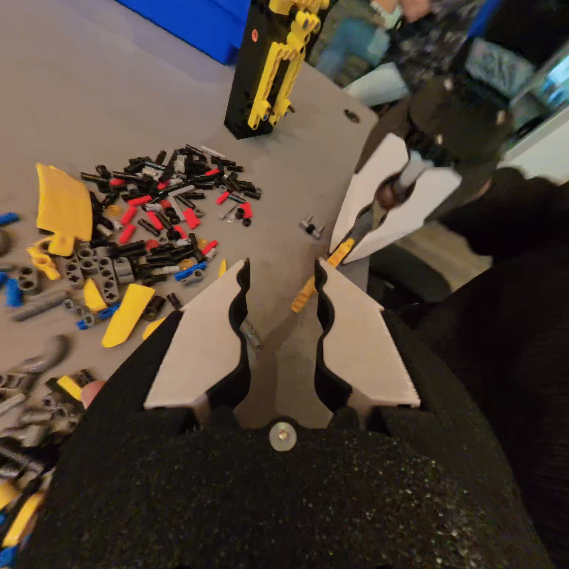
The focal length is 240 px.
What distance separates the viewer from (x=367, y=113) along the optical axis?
1.485ft

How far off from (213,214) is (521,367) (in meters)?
0.26

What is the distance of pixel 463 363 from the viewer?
207mm

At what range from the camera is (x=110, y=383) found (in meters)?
0.07

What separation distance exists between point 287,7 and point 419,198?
0.18 meters

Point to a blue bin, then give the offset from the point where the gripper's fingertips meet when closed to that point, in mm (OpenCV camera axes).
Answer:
(197, 21), offset (-102, -293, 127)

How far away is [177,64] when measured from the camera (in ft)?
0.90

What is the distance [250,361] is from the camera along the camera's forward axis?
167 millimetres

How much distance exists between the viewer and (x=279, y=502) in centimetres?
4.3

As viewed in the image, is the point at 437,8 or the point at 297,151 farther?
the point at 437,8

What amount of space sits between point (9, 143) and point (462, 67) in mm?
318

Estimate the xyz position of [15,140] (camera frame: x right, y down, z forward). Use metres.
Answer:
(-0.185, -0.099, 0.164)

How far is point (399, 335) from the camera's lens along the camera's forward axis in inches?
3.25

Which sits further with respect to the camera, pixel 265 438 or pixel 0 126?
pixel 0 126

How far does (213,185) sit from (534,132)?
323.4cm

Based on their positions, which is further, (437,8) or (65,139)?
(437,8)

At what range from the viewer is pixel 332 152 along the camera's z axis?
33.6 centimetres

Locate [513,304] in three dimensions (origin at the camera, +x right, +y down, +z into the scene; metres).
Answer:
(0.197, 0.017, 0.206)
